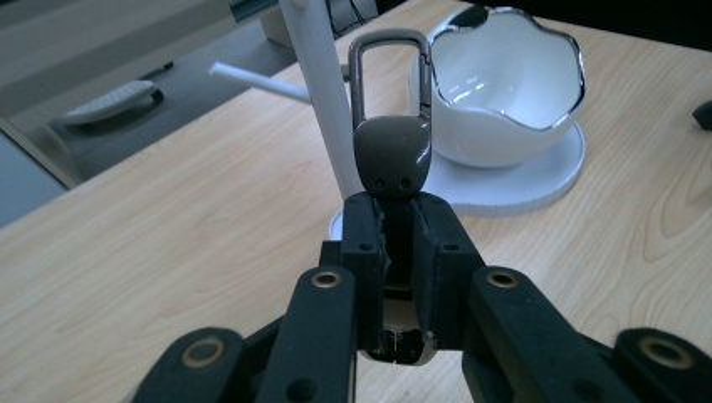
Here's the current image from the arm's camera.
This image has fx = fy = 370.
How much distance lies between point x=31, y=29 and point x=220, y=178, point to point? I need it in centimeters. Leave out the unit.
124.9
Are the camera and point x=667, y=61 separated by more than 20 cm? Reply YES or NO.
YES
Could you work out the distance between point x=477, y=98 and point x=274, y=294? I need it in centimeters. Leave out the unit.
24.9
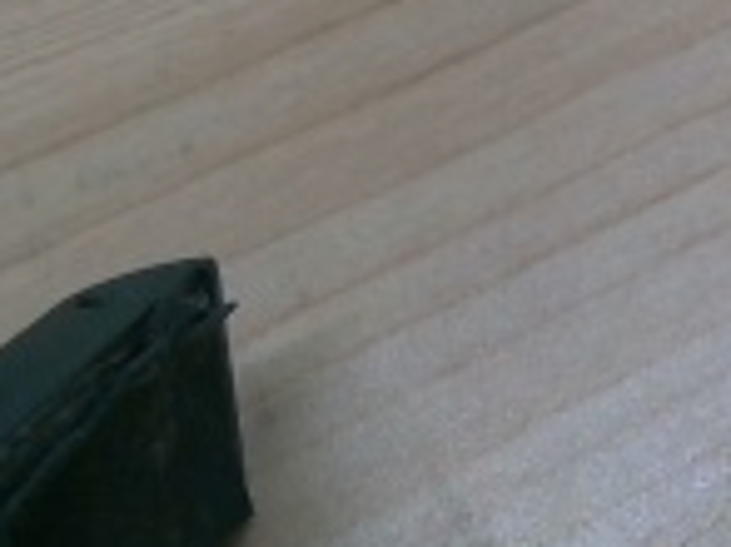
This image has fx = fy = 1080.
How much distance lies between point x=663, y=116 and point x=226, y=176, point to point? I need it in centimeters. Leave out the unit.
4.7
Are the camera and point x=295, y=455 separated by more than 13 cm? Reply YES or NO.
NO
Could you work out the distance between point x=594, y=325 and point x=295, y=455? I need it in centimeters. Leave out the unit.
3.0
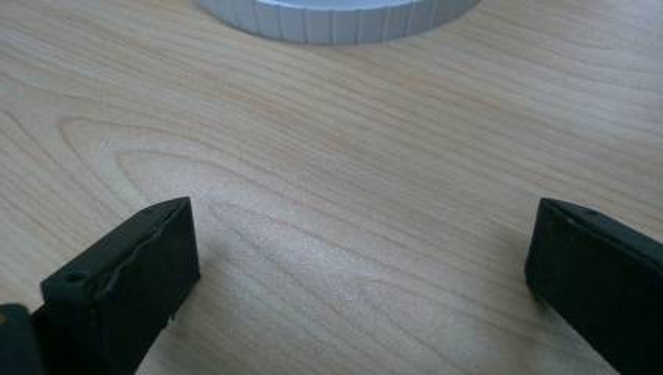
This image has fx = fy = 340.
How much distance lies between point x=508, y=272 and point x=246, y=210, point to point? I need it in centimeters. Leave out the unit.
7.7
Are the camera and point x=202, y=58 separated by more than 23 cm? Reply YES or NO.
NO
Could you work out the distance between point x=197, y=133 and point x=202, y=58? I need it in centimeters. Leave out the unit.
3.6
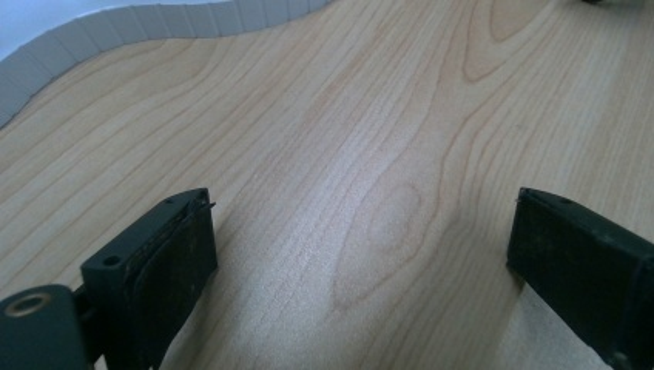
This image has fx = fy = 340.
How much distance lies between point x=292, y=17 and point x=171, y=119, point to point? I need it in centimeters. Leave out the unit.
6.9
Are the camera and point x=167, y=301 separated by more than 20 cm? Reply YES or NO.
NO
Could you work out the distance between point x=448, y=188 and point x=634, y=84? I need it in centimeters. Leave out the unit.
9.1
